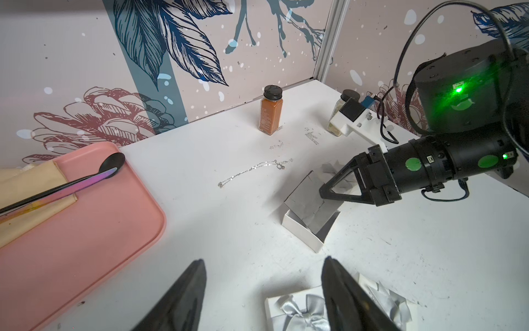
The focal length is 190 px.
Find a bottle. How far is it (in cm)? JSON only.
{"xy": [272, 101], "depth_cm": 42.3}
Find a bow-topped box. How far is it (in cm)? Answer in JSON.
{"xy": [296, 312], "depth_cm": 21.1}
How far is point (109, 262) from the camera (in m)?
0.261
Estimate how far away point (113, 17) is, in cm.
32.1
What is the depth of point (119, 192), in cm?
33.1
